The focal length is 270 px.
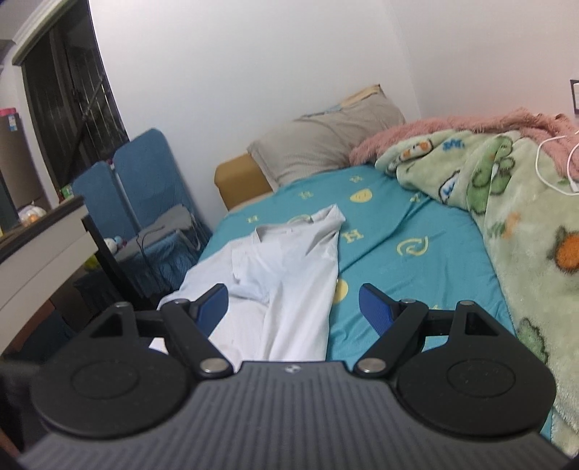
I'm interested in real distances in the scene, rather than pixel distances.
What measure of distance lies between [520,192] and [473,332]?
388 mm

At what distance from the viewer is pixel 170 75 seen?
105.6cm

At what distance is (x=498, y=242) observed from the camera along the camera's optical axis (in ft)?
1.089

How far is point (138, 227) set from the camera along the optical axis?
130.7 centimetres

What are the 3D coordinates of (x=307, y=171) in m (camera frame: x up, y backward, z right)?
(0.225, -1.067, 0.050)

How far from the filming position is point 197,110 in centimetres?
114.3

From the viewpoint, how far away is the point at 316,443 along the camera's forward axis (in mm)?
37

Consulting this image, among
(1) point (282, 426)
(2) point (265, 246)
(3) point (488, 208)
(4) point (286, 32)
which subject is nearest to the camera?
(1) point (282, 426)

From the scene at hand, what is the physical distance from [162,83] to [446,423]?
1.444 m

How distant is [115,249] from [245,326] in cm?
113.5

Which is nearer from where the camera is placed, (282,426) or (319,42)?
(282,426)

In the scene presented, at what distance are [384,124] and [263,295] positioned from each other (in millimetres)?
942

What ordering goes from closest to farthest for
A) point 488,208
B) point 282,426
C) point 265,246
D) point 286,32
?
point 282,426 → point 488,208 → point 265,246 → point 286,32

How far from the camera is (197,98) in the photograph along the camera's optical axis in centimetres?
111.9

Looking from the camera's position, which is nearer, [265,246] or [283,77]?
[265,246]

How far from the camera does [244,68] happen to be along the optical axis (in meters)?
1.073

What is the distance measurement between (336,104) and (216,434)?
4.208ft

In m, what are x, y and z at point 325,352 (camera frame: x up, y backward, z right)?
(-0.159, -0.318, 0.040)

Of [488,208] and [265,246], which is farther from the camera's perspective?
[265,246]

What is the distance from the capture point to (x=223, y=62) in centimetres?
105.3

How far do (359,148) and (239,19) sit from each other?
2.760 ft

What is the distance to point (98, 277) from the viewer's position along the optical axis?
1.028m

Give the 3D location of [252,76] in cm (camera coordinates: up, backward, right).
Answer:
(69.8, -109.0, -19.7)
